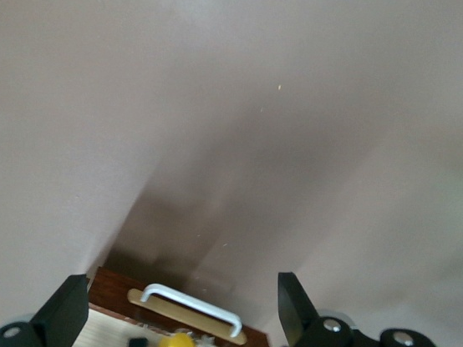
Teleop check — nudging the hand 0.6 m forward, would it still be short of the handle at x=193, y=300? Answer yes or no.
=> no
